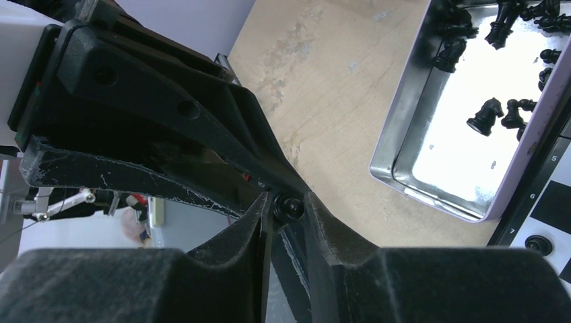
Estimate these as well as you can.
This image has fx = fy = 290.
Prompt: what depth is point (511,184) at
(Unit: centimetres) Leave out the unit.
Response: 22.3

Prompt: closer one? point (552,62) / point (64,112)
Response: point (64,112)

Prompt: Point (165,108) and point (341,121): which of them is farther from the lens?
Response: point (341,121)

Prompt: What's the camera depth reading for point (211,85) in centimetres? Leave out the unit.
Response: 15.6

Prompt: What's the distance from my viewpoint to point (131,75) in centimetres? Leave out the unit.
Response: 11.0

